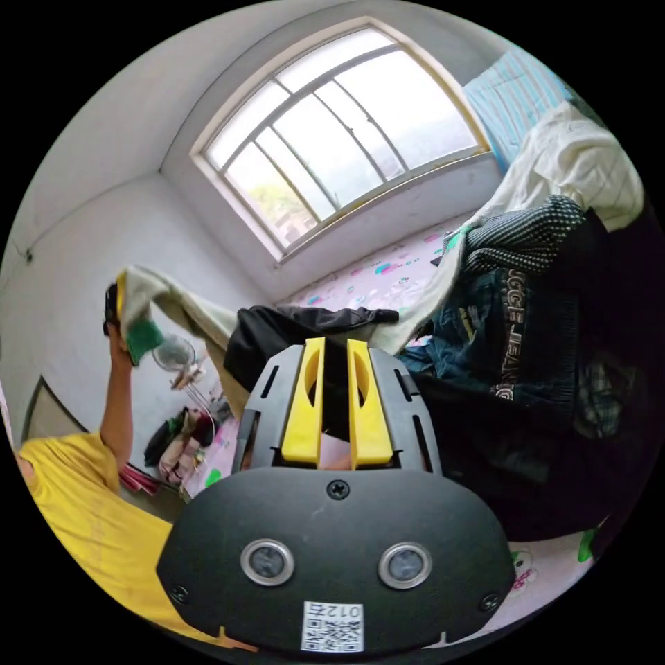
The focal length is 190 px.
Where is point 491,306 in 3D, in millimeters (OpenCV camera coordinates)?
(289, -59, 285)

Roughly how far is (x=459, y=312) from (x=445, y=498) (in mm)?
471

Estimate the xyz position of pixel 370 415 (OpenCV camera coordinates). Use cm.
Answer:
(1.4, 3.0, 7.2)

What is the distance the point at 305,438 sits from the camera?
6.3 centimetres

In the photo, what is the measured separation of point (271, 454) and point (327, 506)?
26mm

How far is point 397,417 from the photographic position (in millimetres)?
71

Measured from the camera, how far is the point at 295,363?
0.094 meters

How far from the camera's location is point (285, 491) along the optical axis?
0.043m

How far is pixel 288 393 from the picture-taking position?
0.258ft

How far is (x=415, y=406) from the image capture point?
0.074 metres

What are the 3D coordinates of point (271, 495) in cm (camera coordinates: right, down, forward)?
(-1.7, 4.2, 4.1)

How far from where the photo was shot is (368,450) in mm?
60

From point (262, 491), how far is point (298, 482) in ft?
0.035

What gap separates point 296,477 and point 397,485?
0.028 metres

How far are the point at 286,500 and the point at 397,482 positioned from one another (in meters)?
0.031

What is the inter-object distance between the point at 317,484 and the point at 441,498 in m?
0.036

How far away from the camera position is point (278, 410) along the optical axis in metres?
0.071

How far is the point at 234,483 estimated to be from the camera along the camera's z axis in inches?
1.67
